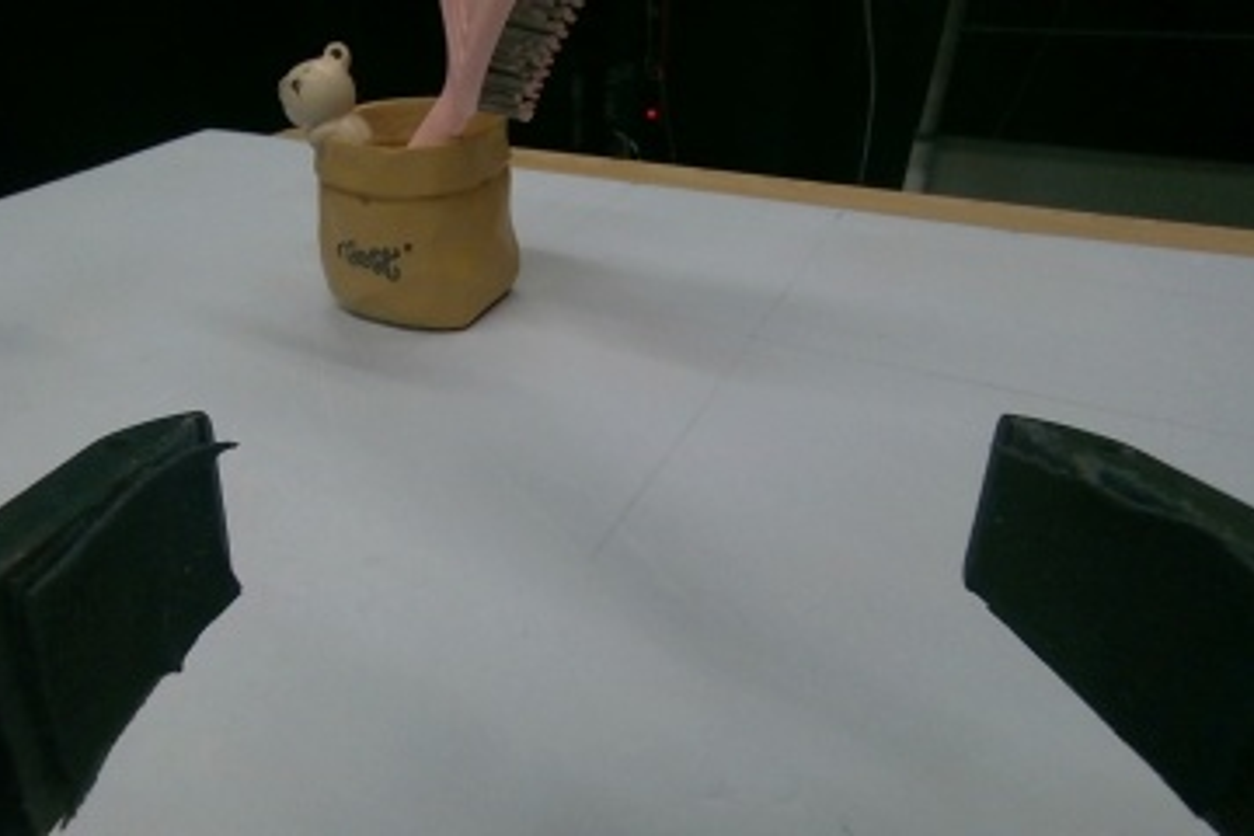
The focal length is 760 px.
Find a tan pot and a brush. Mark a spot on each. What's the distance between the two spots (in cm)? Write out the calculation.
Tan pot: pixel (416, 238), depth ≈ 28.8 cm
Brush: pixel (503, 74), depth ≈ 28.4 cm
Gap in the image plane ≈ 6.9 cm
Depth gap = 28.8 − 28.4 = 0.4 cm
Straight-line distance = √(gap in the image plane² + depth gap²) = √(6.9² + 0.4²) = 6.9 cm
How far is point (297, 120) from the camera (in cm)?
28.3
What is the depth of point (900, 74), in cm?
147.2
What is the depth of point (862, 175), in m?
1.611
